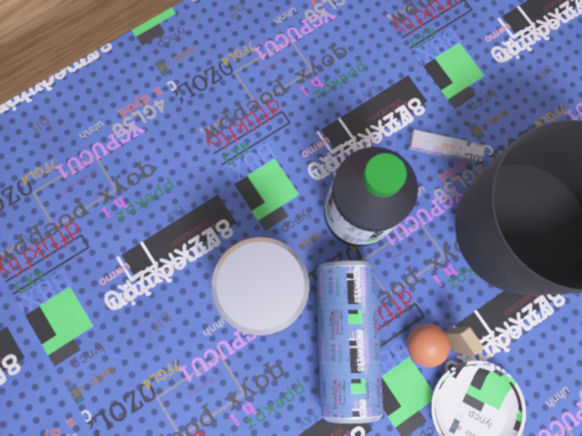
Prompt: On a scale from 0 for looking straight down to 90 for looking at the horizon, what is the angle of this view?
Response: 11°

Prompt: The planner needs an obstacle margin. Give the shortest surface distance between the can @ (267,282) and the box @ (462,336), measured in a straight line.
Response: 132 millimetres

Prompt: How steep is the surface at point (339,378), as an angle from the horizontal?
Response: 27°

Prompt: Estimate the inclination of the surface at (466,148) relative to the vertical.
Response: 90°

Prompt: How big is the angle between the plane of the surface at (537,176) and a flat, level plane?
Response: 0°

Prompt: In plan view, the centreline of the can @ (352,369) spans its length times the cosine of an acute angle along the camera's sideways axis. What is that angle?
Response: 89°

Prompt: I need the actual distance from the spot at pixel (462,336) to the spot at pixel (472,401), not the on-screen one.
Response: 83 millimetres

